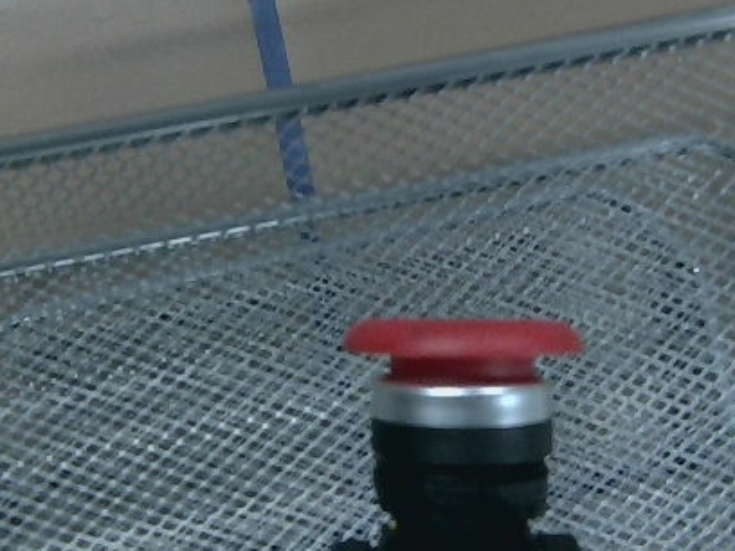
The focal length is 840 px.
Q1. Locate the button with one point.
A1. (463, 398)

